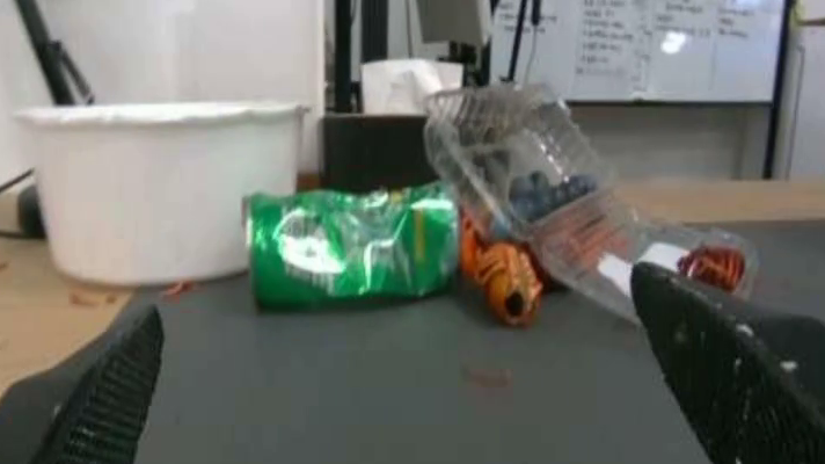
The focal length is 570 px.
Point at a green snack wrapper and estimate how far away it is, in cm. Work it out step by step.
Location: (347, 245)
Edges: (250, 254), (458, 240)
Apparent size = sqrt((458 - 250)^2 + (254 - 240)^2) = 208 px
Physical size ≈ 13.3 cm
Depth = focal length * physical size / apparent size = 570 * 13.3 / 208 = 36.4 cm
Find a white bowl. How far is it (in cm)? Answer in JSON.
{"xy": [161, 183], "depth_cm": 36.9}
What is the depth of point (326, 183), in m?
0.662
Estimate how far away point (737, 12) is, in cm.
257.3
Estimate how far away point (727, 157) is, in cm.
288.4
